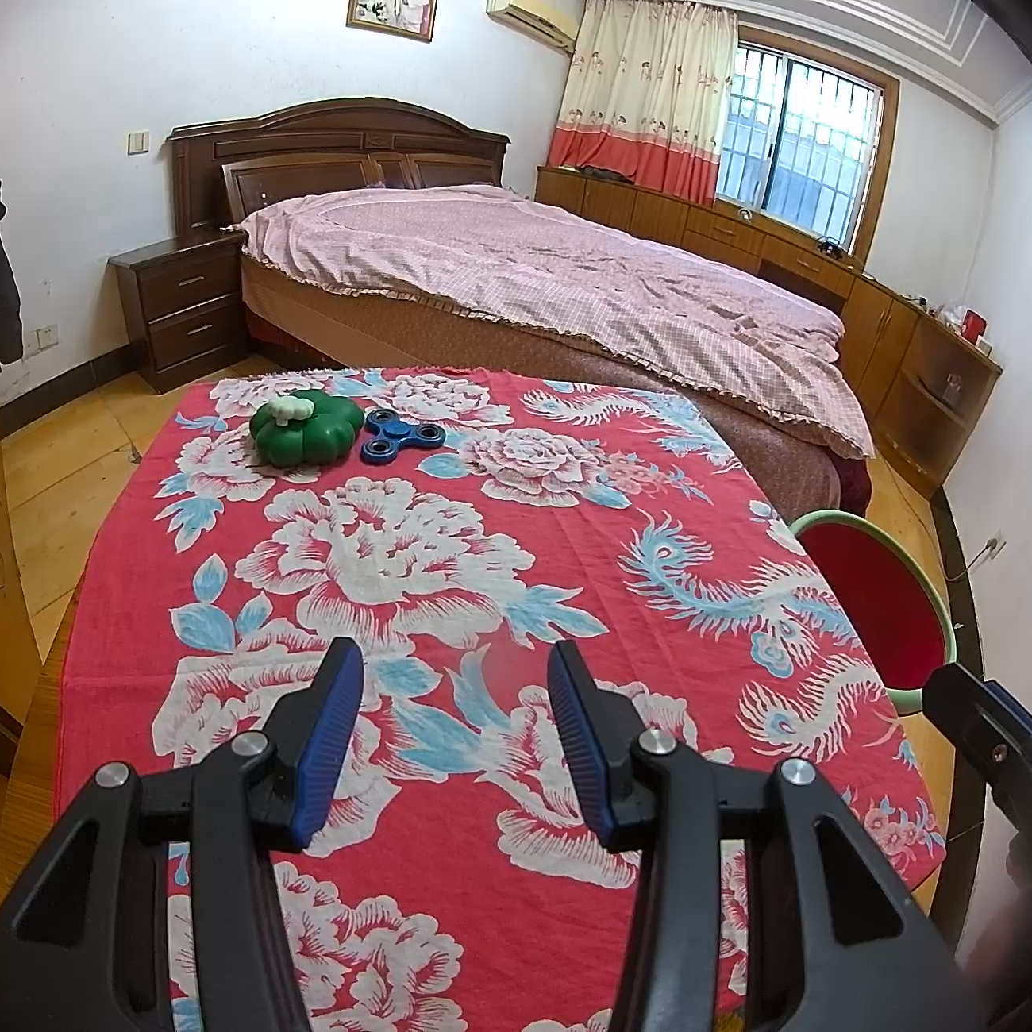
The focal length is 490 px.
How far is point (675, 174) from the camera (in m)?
2.403
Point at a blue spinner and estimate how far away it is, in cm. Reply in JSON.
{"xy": [402, 435], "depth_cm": 39.2}
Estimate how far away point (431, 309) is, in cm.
105.0
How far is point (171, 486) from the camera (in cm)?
33.6
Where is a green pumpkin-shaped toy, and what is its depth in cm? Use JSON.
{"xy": [306, 431], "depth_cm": 35.7}
